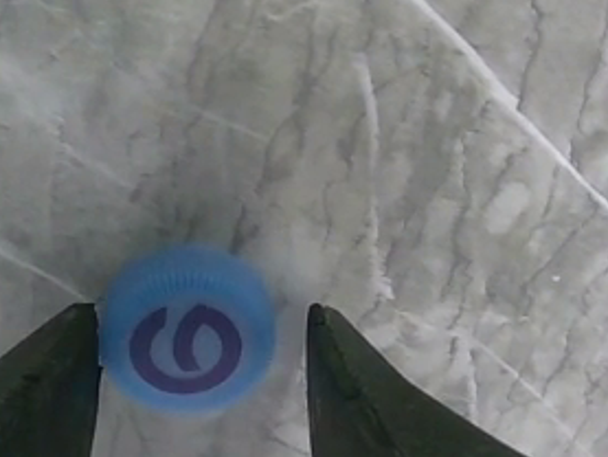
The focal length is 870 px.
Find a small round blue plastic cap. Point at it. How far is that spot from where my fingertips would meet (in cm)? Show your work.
Where the fingertips would meet: pixel (198, 326), depth ≈ 14.9 cm
Small round blue plastic cap: pixel (185, 310), depth ≈ 14.6 cm
Ahead = object depth − fingertip depth = 14.6 − 14.9 = -0.3 cm
Right of the fingertips ≈ -0.2 cm
Down from the fingertips ≈ -0.3 cm
Distance = √(ahead² + right² + down²) = √((-0.3)² + (-0.2)² + (-0.3)²) = 0.5 cm
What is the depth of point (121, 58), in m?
0.13
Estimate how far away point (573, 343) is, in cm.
16.7
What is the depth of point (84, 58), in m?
0.13
